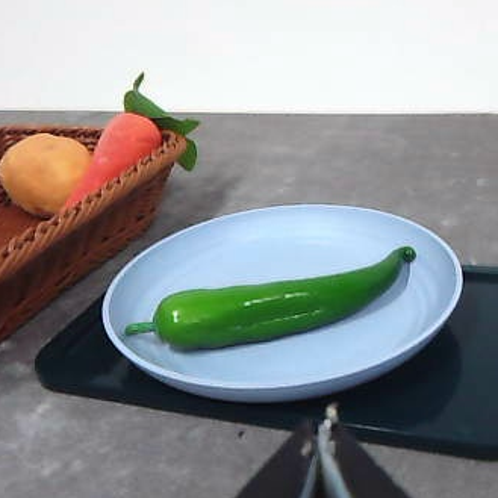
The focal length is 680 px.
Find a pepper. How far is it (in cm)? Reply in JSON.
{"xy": [238, 314], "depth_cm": 35.5}
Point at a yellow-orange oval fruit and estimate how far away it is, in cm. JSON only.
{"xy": [40, 170], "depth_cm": 48.7}
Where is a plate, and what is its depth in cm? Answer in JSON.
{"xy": [292, 241], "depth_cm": 46.3}
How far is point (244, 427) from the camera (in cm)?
32.4
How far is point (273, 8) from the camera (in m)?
0.710
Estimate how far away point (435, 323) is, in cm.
33.3
